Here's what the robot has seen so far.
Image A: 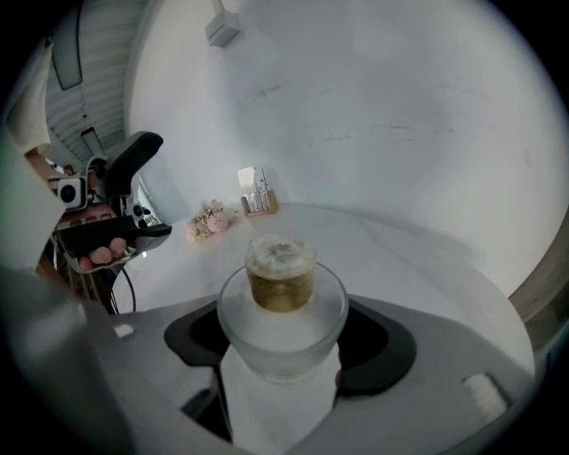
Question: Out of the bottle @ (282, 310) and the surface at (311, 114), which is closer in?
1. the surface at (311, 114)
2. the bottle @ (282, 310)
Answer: 2

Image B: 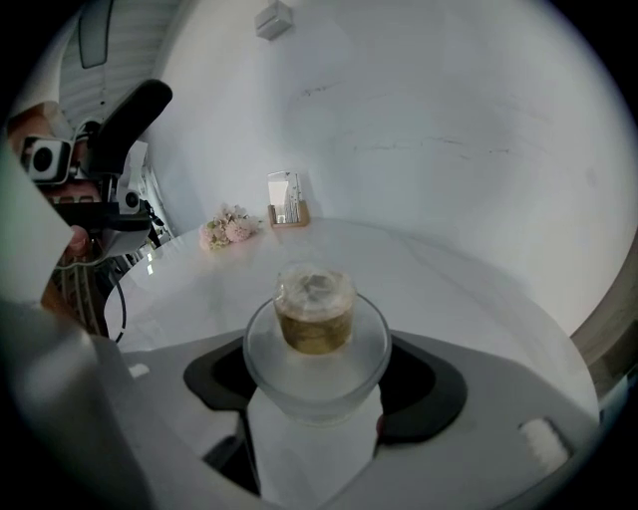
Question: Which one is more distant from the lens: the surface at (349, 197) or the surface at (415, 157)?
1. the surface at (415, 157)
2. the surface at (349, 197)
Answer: 2

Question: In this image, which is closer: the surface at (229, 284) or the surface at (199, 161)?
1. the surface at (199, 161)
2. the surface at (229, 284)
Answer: 2

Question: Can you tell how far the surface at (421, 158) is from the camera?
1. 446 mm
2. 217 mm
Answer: 2

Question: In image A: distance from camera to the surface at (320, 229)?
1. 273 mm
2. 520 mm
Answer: 1

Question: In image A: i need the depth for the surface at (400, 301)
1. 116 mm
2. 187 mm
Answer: 1

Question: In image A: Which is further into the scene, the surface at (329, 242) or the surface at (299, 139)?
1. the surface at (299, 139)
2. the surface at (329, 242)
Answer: 1

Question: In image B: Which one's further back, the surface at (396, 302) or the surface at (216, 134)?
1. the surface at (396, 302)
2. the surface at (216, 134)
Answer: 2

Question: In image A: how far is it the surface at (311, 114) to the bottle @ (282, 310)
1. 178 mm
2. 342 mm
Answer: 2

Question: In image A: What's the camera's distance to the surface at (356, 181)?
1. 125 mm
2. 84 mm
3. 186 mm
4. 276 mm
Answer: 4

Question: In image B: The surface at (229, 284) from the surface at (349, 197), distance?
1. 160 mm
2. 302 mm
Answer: 2

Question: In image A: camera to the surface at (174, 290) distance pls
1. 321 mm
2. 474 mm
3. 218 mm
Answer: 3

